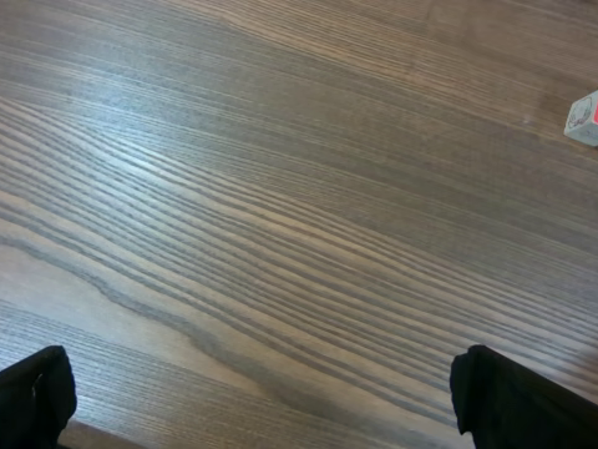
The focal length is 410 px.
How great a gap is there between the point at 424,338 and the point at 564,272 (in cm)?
12.6

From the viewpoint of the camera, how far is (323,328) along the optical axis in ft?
1.037

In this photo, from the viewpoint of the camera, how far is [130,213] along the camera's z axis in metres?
0.315

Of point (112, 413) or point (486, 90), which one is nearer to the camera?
point (112, 413)

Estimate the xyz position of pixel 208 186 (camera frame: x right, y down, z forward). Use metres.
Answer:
(-0.073, -0.031, 0.322)

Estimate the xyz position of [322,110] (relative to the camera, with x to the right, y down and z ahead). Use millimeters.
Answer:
(18, -94, 335)

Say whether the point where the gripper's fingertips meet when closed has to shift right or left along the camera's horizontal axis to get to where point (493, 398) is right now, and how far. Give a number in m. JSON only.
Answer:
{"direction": "right", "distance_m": 0.049}

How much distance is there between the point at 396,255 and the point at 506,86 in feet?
0.560

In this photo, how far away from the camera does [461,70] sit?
348mm

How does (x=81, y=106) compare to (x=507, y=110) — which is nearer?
(x=81, y=106)

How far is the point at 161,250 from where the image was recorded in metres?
0.313

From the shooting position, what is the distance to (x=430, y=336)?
32.2cm

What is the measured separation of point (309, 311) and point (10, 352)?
0.235 metres

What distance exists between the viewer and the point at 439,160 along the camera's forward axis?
1.109 feet

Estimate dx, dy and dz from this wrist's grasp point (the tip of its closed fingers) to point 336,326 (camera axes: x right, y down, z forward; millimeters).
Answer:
(37, 45, 222)

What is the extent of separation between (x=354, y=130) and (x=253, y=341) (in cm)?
18.7

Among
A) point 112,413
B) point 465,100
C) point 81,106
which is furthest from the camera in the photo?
point 465,100

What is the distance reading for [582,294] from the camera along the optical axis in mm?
334

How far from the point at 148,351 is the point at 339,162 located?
0.693ft

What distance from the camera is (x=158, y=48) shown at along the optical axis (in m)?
0.331

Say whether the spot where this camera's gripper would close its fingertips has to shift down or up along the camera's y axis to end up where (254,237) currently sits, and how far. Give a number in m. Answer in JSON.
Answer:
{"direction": "up", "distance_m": 0.024}

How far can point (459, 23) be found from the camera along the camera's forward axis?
0.353 meters

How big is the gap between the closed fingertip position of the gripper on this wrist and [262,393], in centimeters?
23.3

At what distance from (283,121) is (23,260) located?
23.6 centimetres

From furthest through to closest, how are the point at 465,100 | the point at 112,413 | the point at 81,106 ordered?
the point at 465,100
the point at 81,106
the point at 112,413

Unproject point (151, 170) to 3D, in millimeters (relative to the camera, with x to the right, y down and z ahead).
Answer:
(-120, -44, 320)

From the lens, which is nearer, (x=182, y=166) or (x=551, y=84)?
(x=182, y=166)
